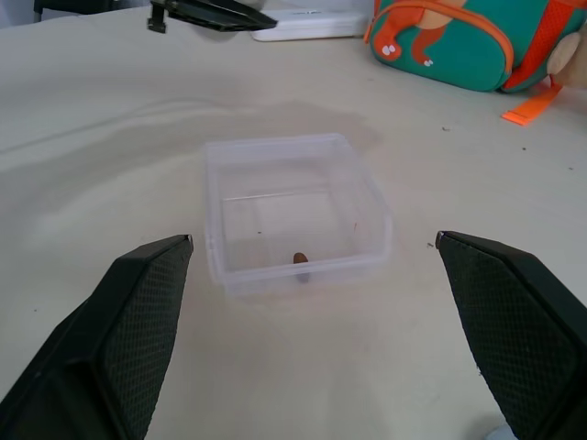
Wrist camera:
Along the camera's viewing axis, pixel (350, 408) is 161 mm out.
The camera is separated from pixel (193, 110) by 370 mm.
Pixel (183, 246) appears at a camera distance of 97 mm.
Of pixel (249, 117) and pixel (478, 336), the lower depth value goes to pixel (478, 336).
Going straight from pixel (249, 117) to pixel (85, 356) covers 331 mm.
